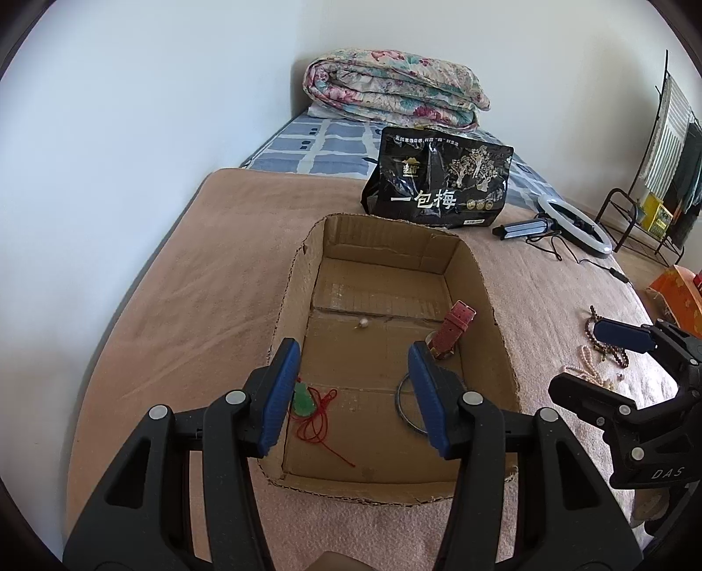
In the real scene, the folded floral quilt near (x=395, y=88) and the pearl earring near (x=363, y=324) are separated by 97.0 centimeters, point to point.
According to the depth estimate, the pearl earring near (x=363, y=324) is 26.2 centimeters from the camera.
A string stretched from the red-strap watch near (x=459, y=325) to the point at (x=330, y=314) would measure 12.4 centimeters.
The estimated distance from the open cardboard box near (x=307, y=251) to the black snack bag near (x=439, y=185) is 22.6 centimeters.
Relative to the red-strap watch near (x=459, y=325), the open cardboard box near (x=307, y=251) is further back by 5.4 centimeters.
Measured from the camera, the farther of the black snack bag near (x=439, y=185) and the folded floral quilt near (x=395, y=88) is the folded floral quilt.
